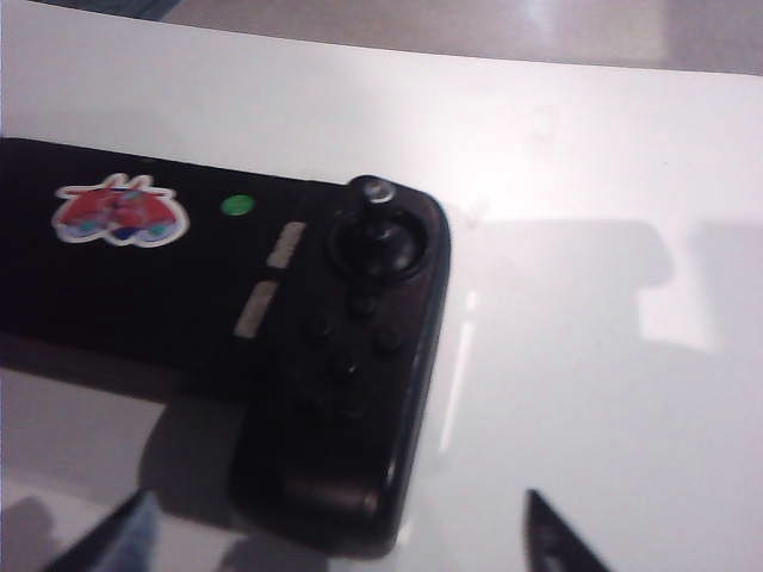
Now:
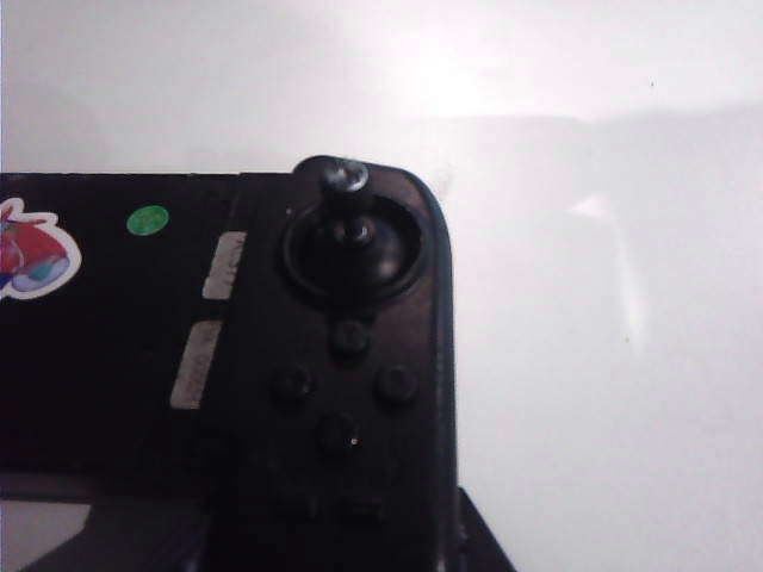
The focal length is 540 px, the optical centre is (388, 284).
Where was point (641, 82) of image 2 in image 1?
[682, 159]
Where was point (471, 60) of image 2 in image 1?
[545, 121]
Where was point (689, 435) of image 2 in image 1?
[660, 416]
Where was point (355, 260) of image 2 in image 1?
moved
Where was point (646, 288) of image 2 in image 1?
[650, 308]
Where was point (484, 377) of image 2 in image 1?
[508, 346]
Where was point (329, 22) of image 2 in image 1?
[439, 78]
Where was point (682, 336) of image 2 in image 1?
[671, 347]
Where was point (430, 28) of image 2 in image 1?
[518, 93]
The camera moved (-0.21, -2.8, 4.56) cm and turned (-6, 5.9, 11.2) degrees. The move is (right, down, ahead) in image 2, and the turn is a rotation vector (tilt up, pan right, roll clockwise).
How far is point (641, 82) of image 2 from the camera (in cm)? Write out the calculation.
In image 1: (682, 159)
Lens distortion: small
With the camera's turn undone = (682, 159) rotated by (6, -5.9, -11.2) degrees = (588, 56)
Disparity in x = 588 - 641 = -53 px
Pixels from centre = 588 - 388 = 200 px
Depth = (focal length × move right - pixels from centre × move ahead) / disparity = (540 × (-0.21) - 200 × 4.56) / (-53) = (-113.4 - 912) / (-53) = -1025.4 / (-53) = 19.3 cm
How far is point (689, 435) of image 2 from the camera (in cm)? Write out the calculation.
In image 1: (660, 416)
Lens distortion: small
With the camera's turn undone = (660, 416) rotated by (6, -5.9, -11.2) degrees = (604, 307)
Disparity in y = 307 - 435 = -128 px
Pixels from centre = 307 - 284 = 23 px
Depth = (focal length × move down - pixels from centre × move ahead) / disparity = (540 × (-2.8) - 23 × 4.56) / (-128) = (-1512 - 104.88) / (-128) = -1616.88 / (-128) = 12.6 cm
